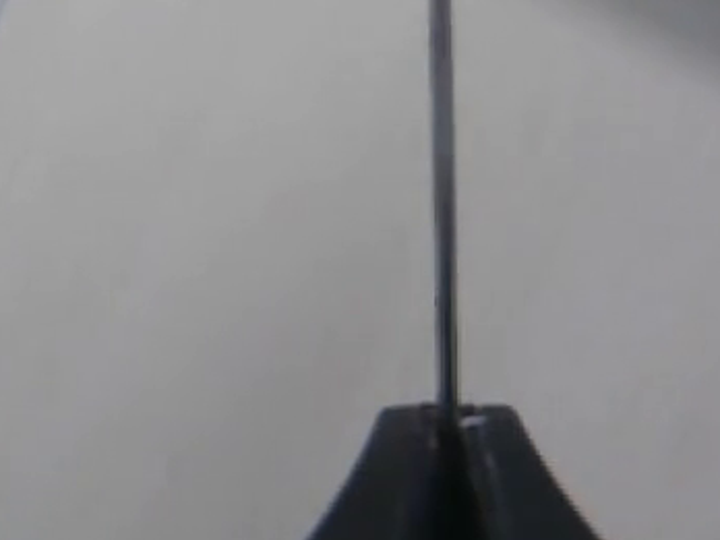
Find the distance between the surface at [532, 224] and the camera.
8.1 in.
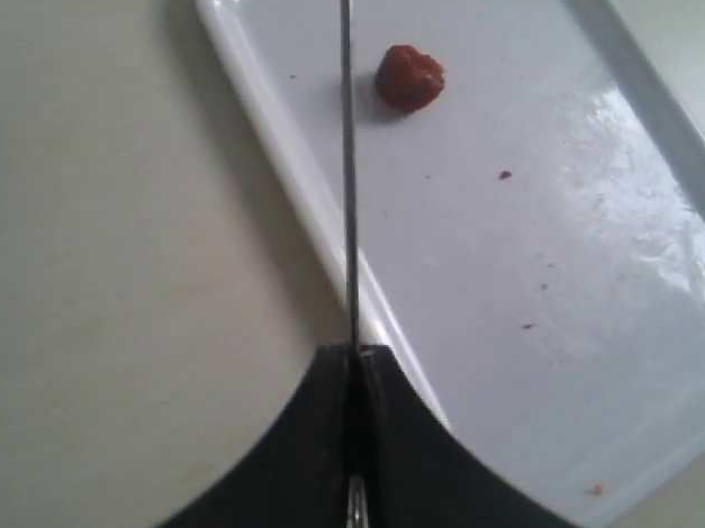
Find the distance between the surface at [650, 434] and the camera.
8.6 in.
